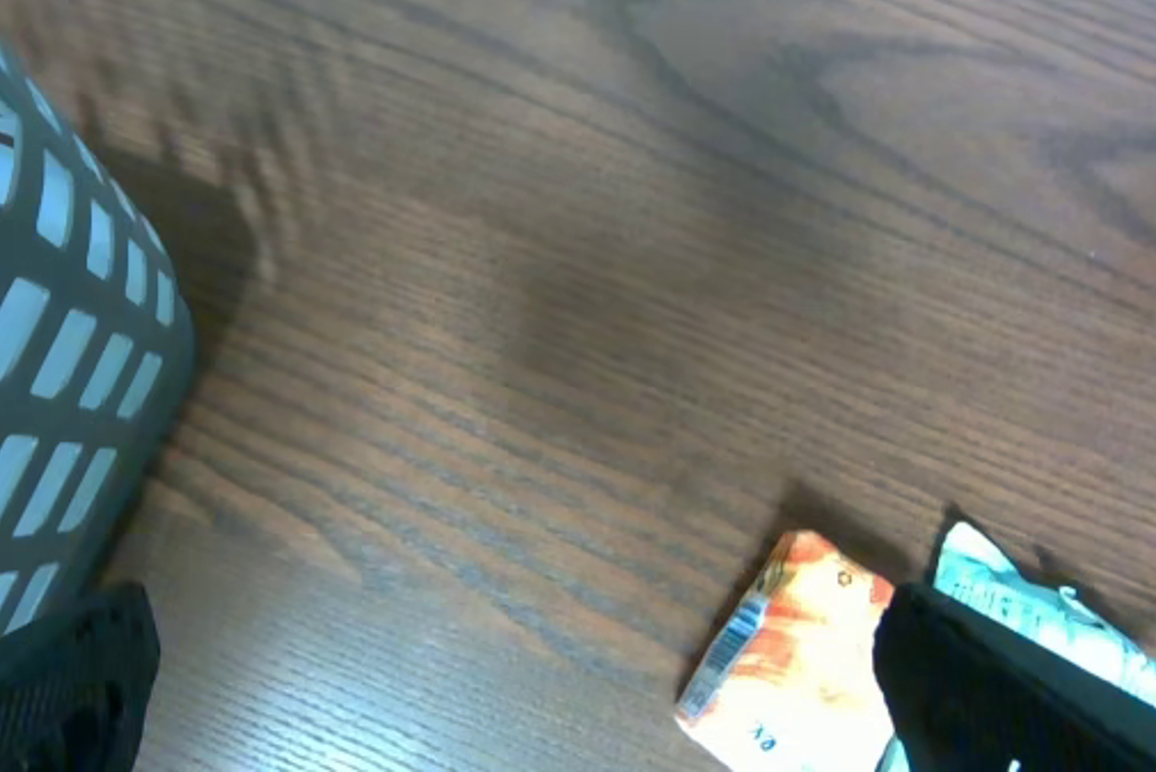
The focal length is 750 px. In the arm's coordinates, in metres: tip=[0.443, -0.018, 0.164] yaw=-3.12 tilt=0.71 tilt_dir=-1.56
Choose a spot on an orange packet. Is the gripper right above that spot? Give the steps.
Orange packet: pixel (806, 637)
Where the gripper would land: (501, 582)
Gap right in the image ~ 0.094 m
Gap up in the image ~ -0.015 m
Image right, in the arm's axes = (cos(yaw), sin(yaw)) = (cos(-3.12), sin(-3.12)) = (-1.000, -0.022)
Image up, in the arm's axes = (-sin(yaw), cos(yaw)) = (0.022, -1.000)
Move = gap right * image right + gap up * image up = 0.094 * (-1.000, -0.022) + (-0.015) * (0.022, -1.000) = (-0.094, 0.013) m
New position = tip + move = (0.443, -0.018) + (-0.094, 0.013) = (0.349, -0.005) m
Distance to move = sqrt((-0.094)**2 + 0.013**2) = 0.095 m
Lined up (within 0.02 m)? 0.095 >= 0.02, so no
